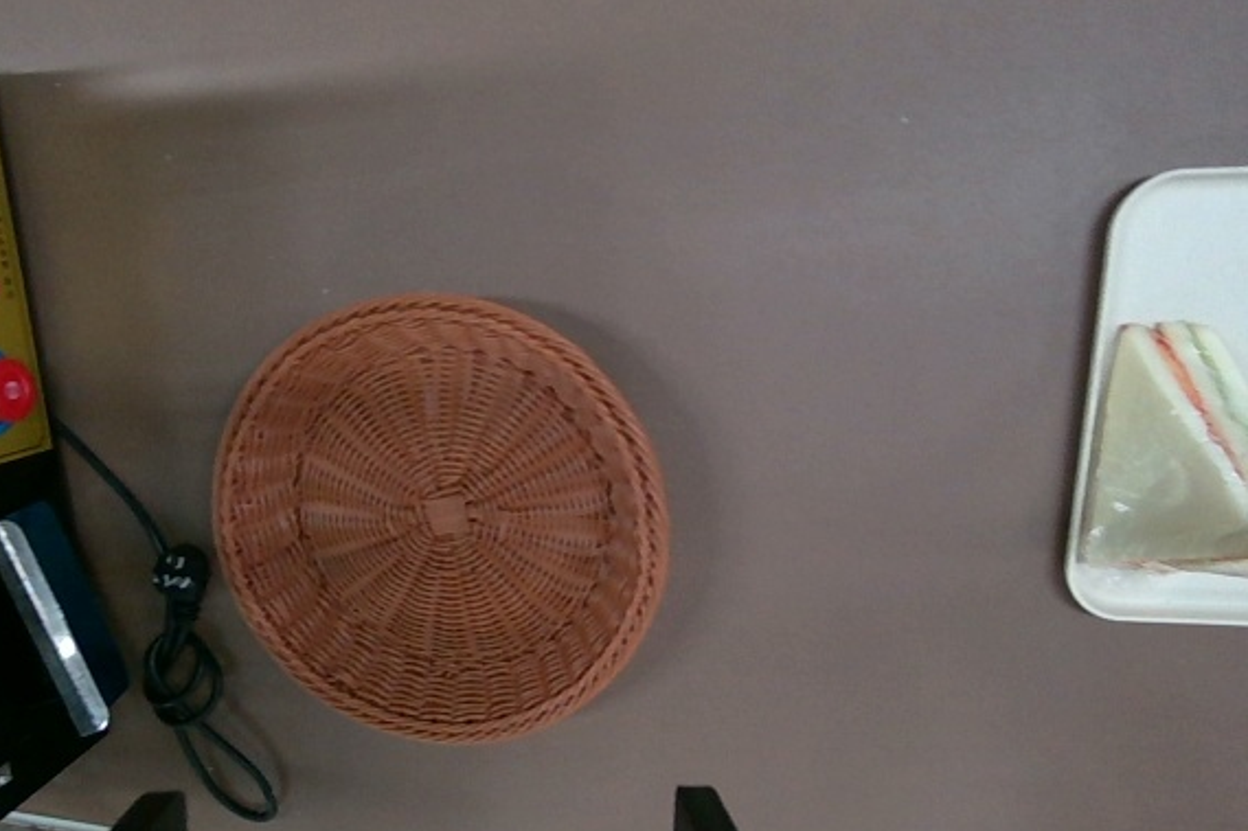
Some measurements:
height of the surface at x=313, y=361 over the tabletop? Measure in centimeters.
4.3 cm
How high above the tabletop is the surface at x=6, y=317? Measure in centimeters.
3.9 cm
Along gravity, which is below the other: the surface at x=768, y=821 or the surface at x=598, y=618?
the surface at x=768, y=821
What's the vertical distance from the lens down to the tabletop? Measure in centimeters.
54.4 cm
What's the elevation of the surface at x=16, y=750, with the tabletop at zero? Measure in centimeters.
10.1 cm
